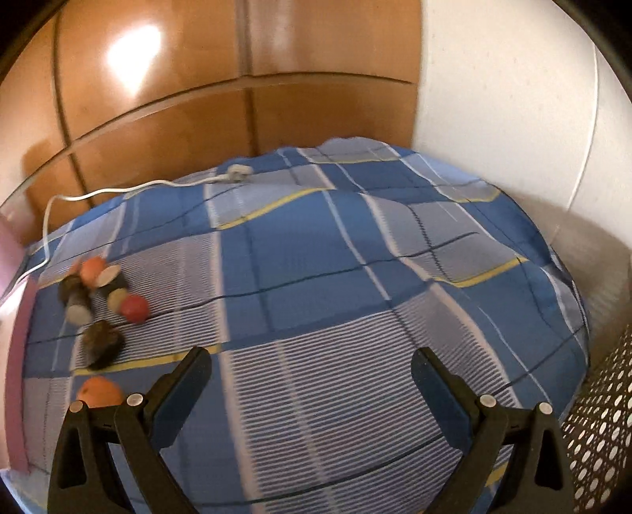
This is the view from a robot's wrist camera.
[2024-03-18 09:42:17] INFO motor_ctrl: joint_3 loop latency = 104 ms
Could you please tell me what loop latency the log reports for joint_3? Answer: The log reports a loop latency of 104 ms for joint_3.
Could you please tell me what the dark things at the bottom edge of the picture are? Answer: Gripper fingers
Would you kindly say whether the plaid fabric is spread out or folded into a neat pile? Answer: Spread out
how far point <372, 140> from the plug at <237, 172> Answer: ~29.1 centimetres
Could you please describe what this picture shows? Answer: A robot gripper is held over a blue plaid cloth with some small round objects and a white cable on it, in front of a shiny brown panelled surface.
